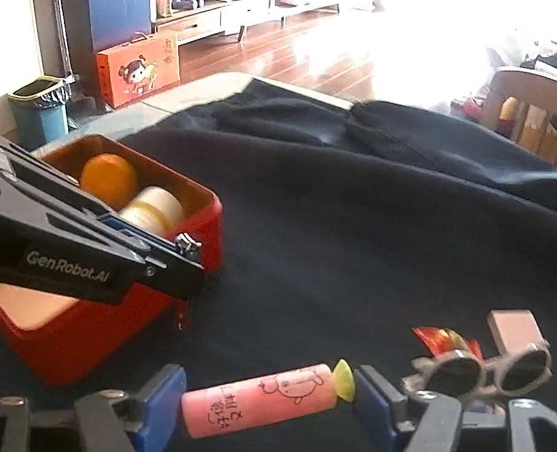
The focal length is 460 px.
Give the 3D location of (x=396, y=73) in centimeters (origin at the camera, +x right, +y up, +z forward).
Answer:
(82.2, 108.4, 303.0)

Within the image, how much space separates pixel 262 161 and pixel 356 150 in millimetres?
133

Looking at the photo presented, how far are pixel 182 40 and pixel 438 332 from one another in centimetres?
270.9

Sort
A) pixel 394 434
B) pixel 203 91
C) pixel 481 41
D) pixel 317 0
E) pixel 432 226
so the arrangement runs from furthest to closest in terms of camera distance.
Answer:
1. pixel 317 0
2. pixel 481 41
3. pixel 203 91
4. pixel 432 226
5. pixel 394 434

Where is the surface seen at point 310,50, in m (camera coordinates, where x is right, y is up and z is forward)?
(0.241, 1.312, 3.241)

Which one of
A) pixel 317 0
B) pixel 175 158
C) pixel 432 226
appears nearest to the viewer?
pixel 432 226

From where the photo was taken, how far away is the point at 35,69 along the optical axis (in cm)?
191.7

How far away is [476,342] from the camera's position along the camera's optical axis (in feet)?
1.08

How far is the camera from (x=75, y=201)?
188mm

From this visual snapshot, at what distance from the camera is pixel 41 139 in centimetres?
186.1

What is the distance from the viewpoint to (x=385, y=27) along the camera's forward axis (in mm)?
3960

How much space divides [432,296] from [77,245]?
1.009 feet

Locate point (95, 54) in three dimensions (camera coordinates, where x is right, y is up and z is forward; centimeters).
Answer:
(-91.3, 88.6, 207.7)

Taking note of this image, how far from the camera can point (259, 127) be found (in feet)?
1.79

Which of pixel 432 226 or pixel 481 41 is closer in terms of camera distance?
pixel 432 226

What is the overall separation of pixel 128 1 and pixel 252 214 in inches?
86.66

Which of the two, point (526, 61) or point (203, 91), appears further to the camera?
point (526, 61)

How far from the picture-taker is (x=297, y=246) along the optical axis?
0.40 m

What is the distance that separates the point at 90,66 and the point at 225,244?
212.3cm

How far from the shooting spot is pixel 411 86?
2.86 m

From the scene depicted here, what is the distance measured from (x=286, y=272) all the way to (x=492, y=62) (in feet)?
7.61

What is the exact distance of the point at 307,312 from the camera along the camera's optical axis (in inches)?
13.60

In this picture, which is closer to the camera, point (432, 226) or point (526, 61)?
point (432, 226)
